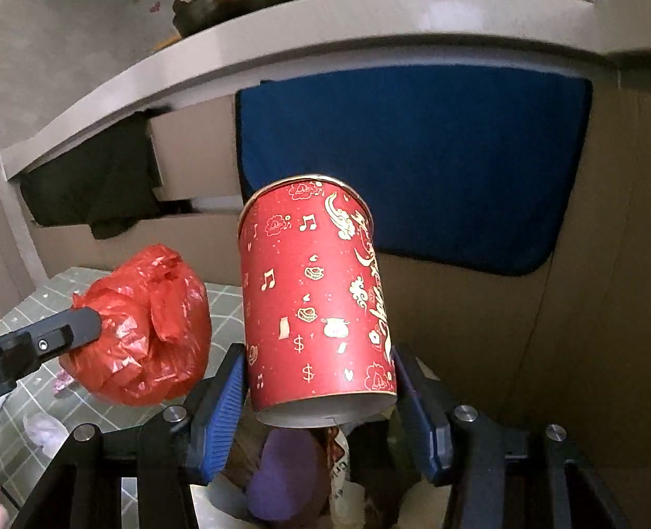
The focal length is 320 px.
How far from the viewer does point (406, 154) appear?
0.972ft

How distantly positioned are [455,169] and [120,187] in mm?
489

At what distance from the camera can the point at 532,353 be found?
0.354 metres

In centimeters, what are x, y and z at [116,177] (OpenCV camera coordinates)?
(-34.3, -14.4, 43.6)

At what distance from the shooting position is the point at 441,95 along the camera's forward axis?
0.257m

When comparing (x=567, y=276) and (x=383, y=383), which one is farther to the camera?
(x=567, y=276)

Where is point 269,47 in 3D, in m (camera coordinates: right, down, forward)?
(-0.054, -0.215, 0.264)

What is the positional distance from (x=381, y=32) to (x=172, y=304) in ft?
0.889

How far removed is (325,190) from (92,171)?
55.4 centimetres

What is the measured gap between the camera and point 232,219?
0.417 metres

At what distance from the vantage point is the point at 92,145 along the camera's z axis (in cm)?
43.0

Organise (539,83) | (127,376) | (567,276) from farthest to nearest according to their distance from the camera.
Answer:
(567,276) → (539,83) → (127,376)

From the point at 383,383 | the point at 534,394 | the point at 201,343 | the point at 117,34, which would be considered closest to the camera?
the point at 383,383

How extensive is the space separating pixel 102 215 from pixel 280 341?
584mm

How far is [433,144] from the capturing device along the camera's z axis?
28.2 cm

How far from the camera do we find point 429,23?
0.688 ft

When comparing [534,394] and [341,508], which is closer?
[341,508]

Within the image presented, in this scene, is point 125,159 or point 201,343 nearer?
point 201,343

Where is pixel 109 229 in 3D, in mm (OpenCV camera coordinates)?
(-417, -68, 519)

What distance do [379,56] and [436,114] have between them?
0.081 meters

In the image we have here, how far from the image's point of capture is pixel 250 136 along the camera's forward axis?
0.338 meters

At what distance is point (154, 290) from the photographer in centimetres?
16.2

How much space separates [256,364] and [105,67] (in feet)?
4.654
